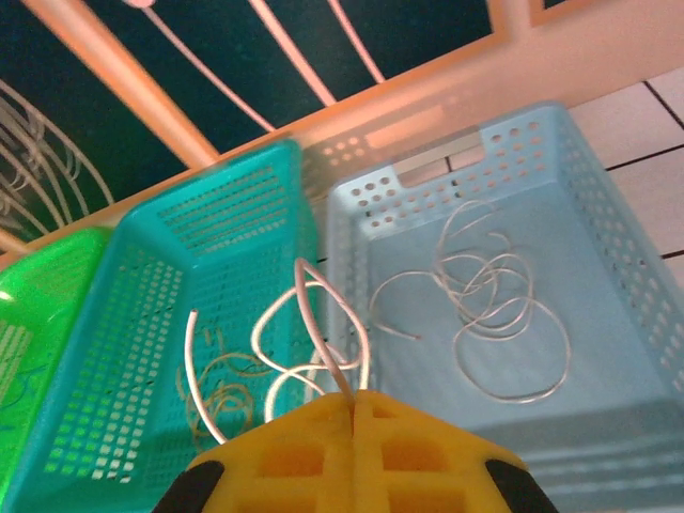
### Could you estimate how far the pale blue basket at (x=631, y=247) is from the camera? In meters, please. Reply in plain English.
The z-distance from the camera to the pale blue basket at (x=631, y=247) is 0.263 meters.

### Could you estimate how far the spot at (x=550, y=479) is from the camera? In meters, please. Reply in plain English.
The z-distance from the camera to the spot at (x=550, y=479) is 0.268 meters.

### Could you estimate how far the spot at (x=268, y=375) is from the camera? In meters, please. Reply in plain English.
The z-distance from the camera to the spot at (x=268, y=375) is 0.413 meters.

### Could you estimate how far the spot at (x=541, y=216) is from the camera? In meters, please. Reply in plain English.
The z-distance from the camera to the spot at (x=541, y=216) is 0.375 meters.

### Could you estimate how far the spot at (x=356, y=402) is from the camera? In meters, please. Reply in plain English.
The z-distance from the camera to the spot at (x=356, y=402) is 0.084 meters.

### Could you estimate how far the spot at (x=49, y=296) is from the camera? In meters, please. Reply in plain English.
The z-distance from the camera to the spot at (x=49, y=296) is 0.651 meters.

